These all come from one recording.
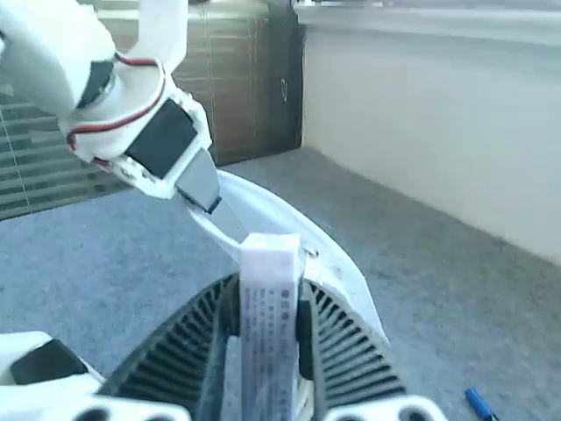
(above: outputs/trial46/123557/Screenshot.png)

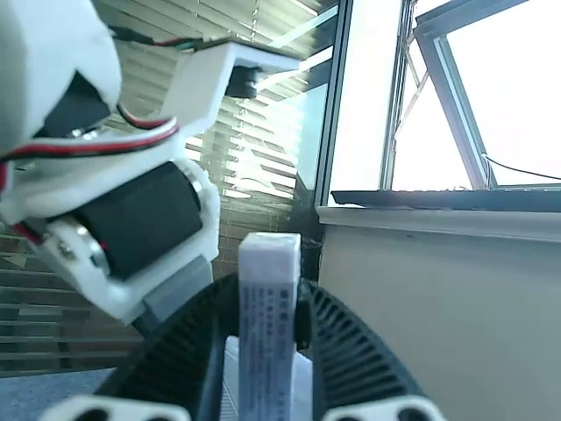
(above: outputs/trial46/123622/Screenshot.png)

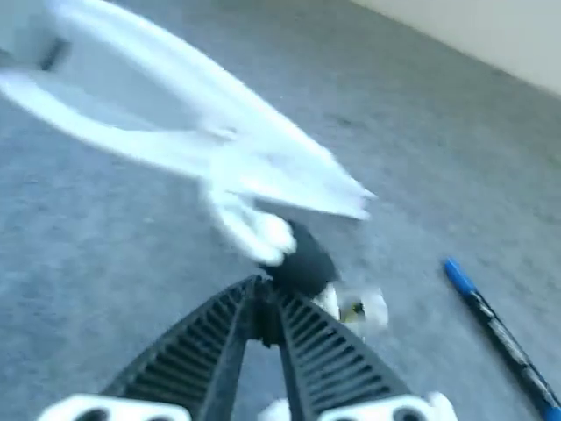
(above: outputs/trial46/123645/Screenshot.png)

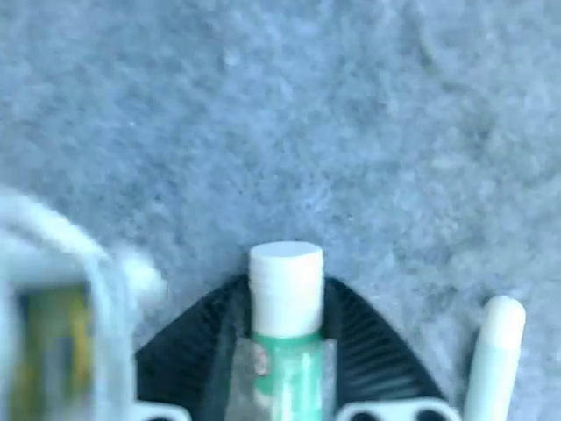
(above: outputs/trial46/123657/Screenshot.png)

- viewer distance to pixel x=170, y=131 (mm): 109
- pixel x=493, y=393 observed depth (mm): 126
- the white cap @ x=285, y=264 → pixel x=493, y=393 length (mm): 83
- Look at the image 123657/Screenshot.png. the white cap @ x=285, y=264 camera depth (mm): 102
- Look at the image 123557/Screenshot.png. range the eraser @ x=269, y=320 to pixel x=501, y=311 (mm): 378
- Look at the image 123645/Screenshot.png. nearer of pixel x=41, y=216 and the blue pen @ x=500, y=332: blue pen @ x=500, y=332
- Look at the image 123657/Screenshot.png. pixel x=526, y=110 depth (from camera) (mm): 115
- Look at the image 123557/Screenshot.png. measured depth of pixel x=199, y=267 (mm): 465
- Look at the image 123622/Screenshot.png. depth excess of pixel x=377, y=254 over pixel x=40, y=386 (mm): 160
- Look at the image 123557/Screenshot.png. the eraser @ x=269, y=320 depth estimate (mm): 114
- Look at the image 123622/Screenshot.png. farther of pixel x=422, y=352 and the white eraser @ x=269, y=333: pixel x=422, y=352
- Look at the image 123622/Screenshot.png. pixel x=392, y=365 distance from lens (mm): 88
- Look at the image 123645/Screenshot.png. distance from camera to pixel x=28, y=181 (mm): 297
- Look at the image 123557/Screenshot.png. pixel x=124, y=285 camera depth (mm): 437
